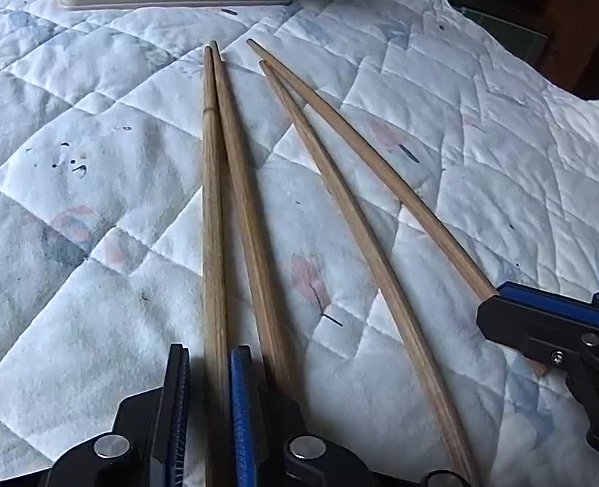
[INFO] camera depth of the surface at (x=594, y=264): 0.23 metres
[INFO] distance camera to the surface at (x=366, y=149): 0.21 metres
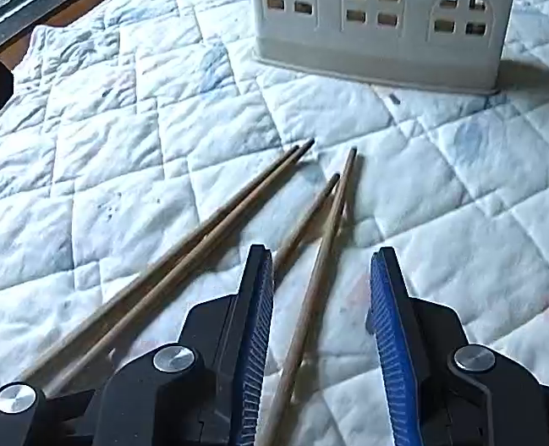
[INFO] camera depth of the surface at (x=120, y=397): 0.07 metres
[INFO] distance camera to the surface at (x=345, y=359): 0.23 metres
